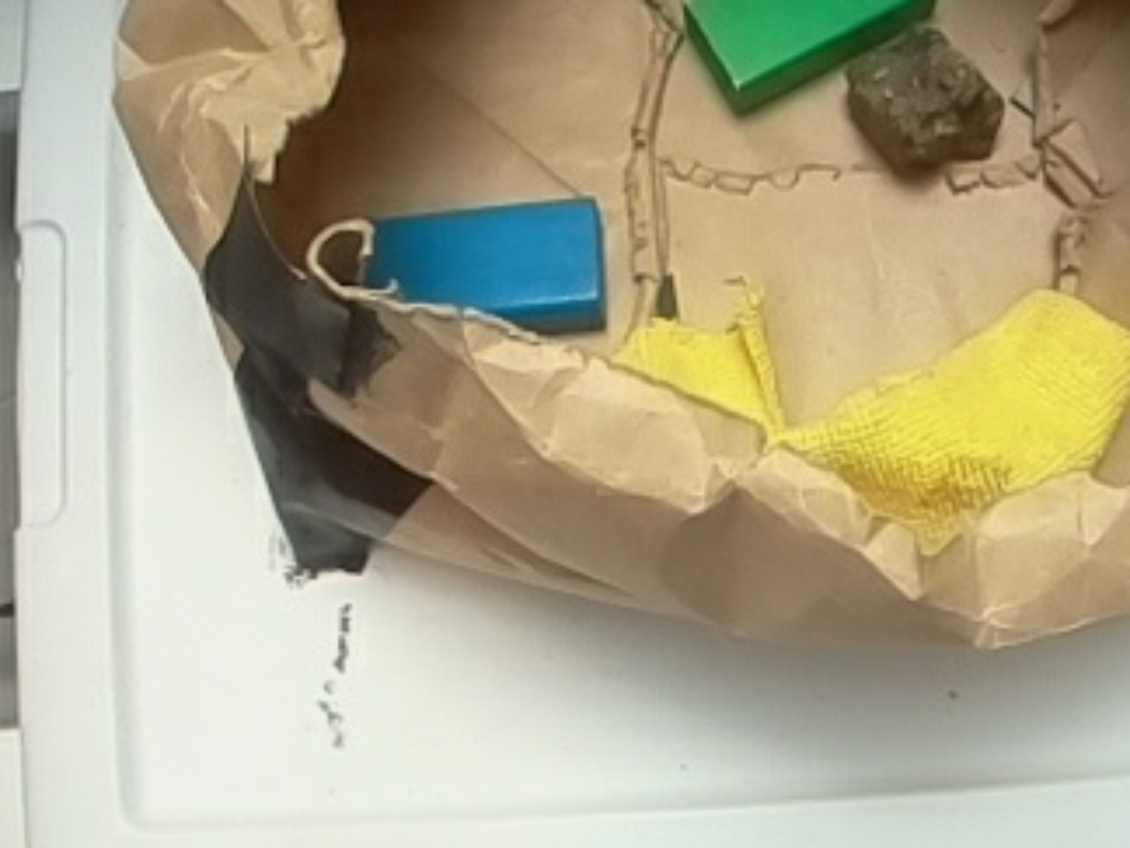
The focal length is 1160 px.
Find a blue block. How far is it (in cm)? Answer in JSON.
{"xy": [486, 266], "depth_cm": 28.5}
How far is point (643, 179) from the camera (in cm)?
30.0
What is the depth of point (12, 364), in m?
0.31
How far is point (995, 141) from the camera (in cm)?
30.3
